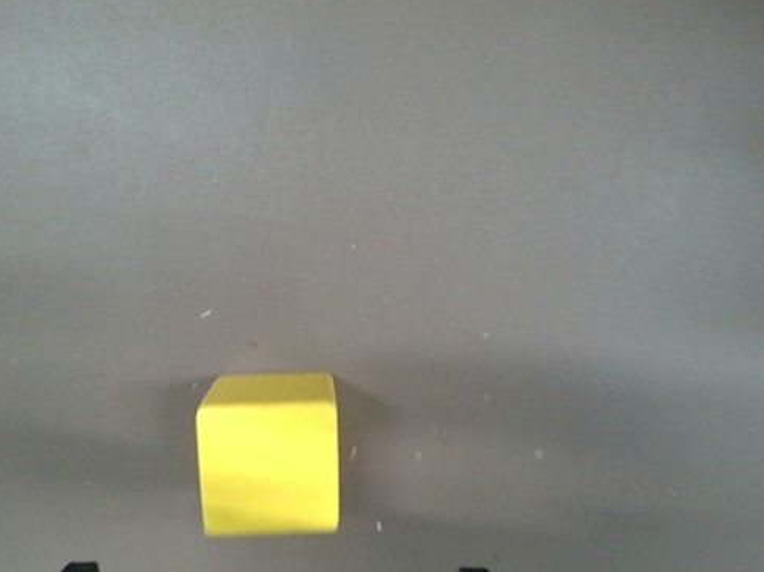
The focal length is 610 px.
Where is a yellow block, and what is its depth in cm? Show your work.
Location: (266, 428)
Edge pixels: (199, 456), (337, 451)
Size in pixels = sqrt((337 - 199)^2 + (456 - 451)^2) = 138 px
Actual size: about 4.9 cm
Depth = focal length * actual size / size in pixels = 610 * 4.9 / 138 = 21.7 cm
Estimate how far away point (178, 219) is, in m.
0.244
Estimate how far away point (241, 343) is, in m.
0.255
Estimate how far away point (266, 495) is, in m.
0.219
